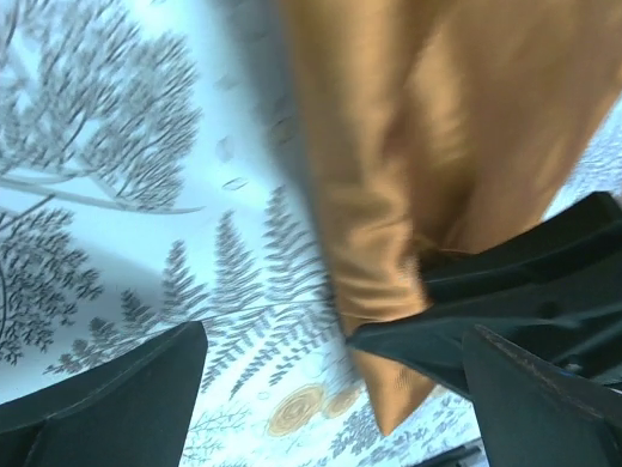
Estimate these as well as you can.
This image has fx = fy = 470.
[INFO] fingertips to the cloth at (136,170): 7 cm
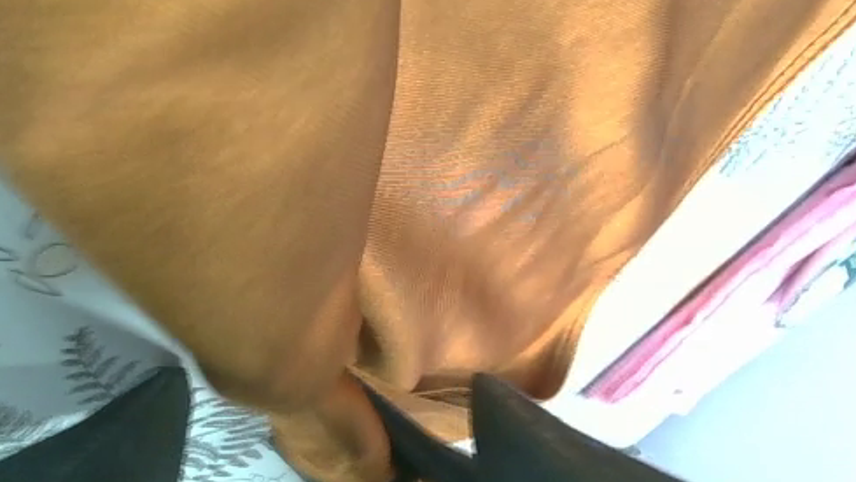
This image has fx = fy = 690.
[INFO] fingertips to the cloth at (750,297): 34 cm
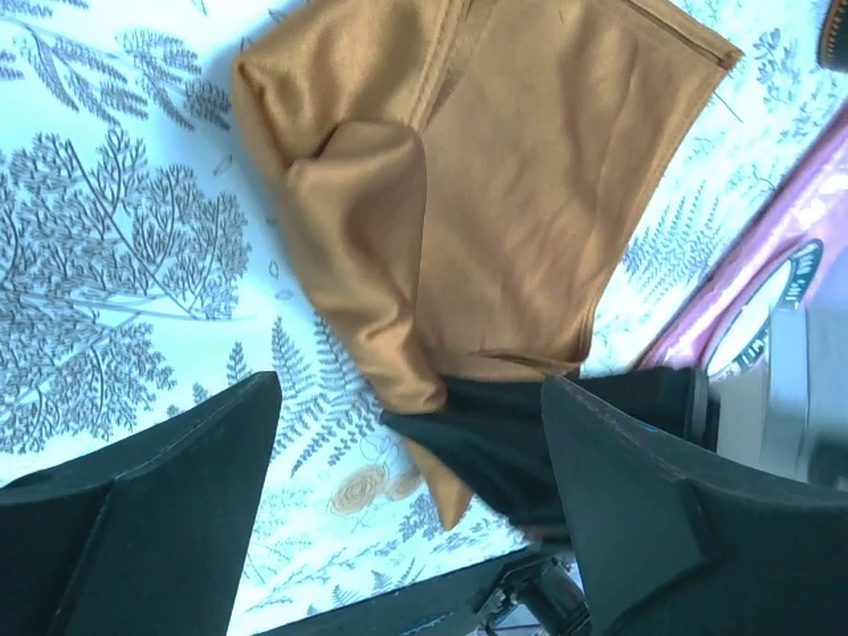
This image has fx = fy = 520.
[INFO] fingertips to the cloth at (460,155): 10 cm
